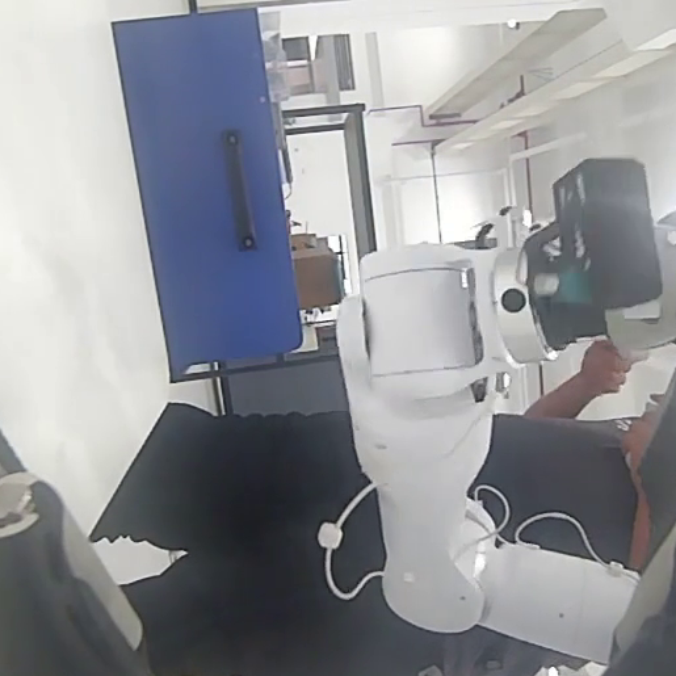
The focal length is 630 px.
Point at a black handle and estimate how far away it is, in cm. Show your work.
Location: (230, 135)
Endpoints: (230, 130), (248, 249)
Span in the image = √((248 − 230)² + (249 − 130)²) = 120 px
Real span ≈ 13.5 cm
Depth = focal length × real span ÷ span in the image = 630 × 13.5 ÷ 120 = 70.9 cm
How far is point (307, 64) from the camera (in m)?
6.845
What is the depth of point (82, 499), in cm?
38.5
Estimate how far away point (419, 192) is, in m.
7.528
